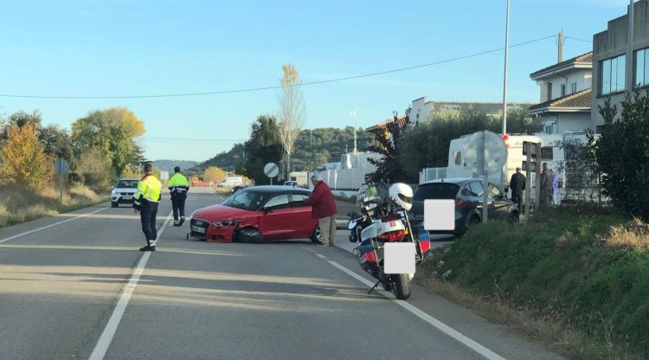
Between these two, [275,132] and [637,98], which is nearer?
[637,98]

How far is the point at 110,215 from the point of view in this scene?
1260 inches

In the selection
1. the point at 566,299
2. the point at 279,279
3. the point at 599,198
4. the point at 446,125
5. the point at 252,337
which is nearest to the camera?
the point at 252,337

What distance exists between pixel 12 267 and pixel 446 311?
300 inches

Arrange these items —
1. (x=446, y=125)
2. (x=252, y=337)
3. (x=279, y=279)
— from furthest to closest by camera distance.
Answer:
(x=446, y=125)
(x=279, y=279)
(x=252, y=337)

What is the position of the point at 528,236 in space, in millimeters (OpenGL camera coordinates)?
(3157, -878, -11000)

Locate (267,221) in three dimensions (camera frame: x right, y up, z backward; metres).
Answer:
(-1.42, -1.05, -17.78)

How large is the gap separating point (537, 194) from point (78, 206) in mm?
32257

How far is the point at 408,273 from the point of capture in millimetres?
9164

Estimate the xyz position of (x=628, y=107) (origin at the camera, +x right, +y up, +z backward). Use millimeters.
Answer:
(5432, 1290, -12680)

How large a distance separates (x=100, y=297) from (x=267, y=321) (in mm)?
2624

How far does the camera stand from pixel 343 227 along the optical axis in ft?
71.6

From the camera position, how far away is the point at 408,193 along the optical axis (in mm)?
9445

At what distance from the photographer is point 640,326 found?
6898 millimetres

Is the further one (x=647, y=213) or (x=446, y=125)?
(x=446, y=125)

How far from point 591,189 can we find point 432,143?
2275 centimetres

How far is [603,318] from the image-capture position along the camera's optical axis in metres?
7.55

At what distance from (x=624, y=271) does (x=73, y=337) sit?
5921 millimetres

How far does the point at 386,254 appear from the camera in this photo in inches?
355

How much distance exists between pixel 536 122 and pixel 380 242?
125 ft

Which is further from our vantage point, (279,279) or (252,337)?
(279,279)

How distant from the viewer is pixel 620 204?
12.9 meters

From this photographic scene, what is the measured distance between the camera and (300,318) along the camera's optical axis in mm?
8109
